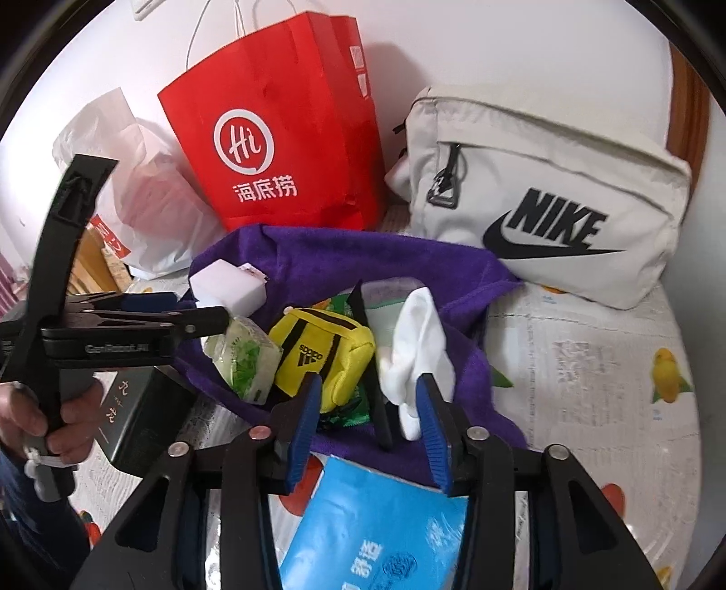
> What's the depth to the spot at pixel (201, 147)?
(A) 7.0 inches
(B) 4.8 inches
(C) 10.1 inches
C
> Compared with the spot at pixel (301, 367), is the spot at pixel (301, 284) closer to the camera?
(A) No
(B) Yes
A
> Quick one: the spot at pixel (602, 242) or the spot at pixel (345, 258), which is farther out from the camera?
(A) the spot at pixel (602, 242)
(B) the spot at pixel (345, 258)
B
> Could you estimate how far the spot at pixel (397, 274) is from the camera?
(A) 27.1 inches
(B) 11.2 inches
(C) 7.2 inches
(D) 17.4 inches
B
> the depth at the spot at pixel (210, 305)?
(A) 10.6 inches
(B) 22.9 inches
A
